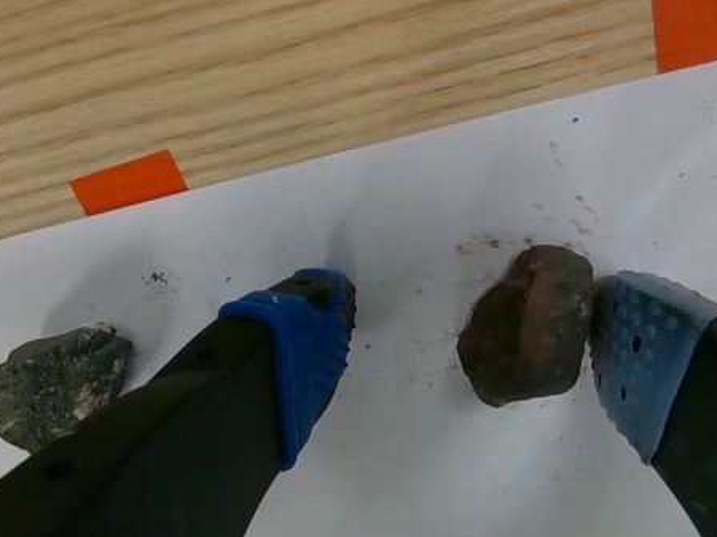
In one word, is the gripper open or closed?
Open
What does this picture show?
A gripper with blue fingertips is positioned around a brown rock on white paper, with another dark rock to the left and a wood-grain surface behind.
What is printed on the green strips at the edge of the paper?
The strips are orange-red and plain.
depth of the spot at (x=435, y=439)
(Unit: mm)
128mm.
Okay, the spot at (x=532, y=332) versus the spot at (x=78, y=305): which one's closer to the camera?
The spot at (x=532, y=332).
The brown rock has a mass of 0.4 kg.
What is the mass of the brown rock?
The brown rock has a mass of 0.4 kg.
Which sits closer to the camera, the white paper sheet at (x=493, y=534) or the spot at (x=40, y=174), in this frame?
The spot at (x=40, y=174).
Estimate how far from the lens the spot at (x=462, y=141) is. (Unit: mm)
106mm.
